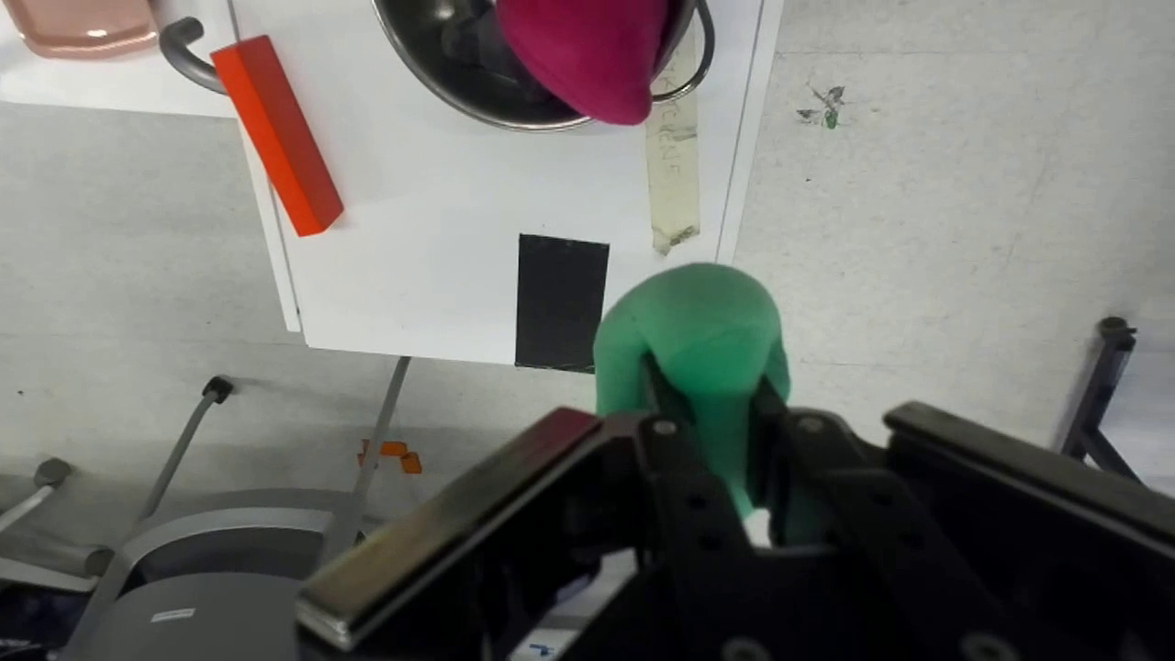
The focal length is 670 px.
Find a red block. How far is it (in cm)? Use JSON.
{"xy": [246, 62], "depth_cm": 29.3}
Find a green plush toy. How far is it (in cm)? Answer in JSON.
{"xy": [695, 318], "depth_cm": 15.8}
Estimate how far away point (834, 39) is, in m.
1.022
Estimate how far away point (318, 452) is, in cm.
158.1
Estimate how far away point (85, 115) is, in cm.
118.9
